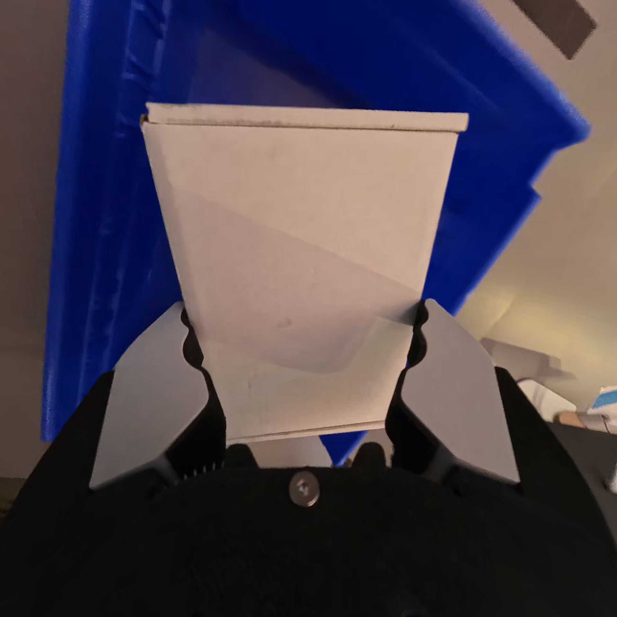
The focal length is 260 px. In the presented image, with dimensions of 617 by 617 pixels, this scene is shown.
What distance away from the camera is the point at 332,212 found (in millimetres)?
95

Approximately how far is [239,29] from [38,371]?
324mm

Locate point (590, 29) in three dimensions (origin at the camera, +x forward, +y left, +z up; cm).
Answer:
(19.9, -21.7, 21.5)

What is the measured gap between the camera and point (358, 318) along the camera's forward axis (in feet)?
0.39

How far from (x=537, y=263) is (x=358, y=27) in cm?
33.1

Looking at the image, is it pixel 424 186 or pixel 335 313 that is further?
pixel 335 313

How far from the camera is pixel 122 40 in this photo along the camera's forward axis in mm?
99

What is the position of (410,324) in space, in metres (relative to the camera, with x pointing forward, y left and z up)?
(0.125, -0.049, -0.008)

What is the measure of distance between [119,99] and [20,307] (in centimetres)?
20.8

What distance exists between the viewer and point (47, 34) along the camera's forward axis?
0.484 feet

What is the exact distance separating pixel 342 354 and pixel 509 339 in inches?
15.31

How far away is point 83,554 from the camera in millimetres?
45

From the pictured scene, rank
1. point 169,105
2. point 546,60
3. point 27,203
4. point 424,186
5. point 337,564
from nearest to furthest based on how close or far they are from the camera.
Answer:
1. point 337,564
2. point 169,105
3. point 424,186
4. point 27,203
5. point 546,60

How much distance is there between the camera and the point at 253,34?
0.530 feet

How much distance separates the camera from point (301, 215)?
0.308 feet

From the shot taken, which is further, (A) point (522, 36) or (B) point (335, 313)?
(A) point (522, 36)

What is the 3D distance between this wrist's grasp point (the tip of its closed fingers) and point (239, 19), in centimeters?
17.4

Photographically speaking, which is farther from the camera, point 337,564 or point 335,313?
point 335,313

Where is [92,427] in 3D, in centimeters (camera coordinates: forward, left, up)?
(6.5, 5.5, -3.0)

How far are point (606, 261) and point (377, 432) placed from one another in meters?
0.39

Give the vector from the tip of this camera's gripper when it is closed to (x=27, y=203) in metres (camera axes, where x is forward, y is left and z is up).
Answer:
(0.037, 0.196, 0.067)

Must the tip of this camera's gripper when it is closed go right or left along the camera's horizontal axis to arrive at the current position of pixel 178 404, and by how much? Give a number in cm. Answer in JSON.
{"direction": "left", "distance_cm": 3.4}

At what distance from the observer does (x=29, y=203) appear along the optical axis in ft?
0.60

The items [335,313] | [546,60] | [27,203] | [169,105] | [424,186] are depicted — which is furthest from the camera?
[546,60]

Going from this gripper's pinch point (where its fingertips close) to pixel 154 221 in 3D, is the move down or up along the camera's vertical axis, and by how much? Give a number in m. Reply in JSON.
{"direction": "up", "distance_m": 0.056}

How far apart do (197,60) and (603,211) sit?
44.2 centimetres

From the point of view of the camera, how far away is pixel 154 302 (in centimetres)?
22.9
